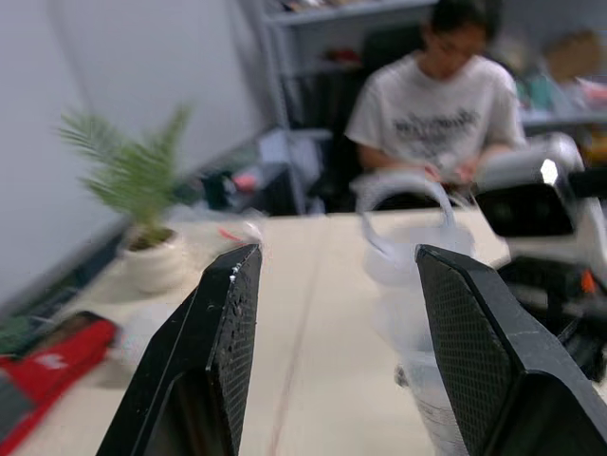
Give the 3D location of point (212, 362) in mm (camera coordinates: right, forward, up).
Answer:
(-14, 60, -21)

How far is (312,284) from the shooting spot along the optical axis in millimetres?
550

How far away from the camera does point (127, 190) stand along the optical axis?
50.1 cm

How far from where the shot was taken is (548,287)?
0.582ft

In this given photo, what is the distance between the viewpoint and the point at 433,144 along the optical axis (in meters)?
1.19

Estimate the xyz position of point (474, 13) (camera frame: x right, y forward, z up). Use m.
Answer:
(0.438, 0.946, 0.551)

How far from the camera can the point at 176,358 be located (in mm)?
61

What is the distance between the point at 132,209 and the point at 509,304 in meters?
0.55

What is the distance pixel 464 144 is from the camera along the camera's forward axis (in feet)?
3.81

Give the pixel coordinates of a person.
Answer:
(441, 104)

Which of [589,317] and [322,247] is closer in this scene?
[589,317]

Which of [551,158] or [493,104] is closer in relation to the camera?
[551,158]

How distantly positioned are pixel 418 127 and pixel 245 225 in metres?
0.75

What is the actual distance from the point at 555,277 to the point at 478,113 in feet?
3.62

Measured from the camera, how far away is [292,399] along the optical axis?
14.81 inches

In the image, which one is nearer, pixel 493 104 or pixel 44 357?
pixel 44 357

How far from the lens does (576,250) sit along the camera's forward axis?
192mm

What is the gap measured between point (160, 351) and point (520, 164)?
18.4 cm
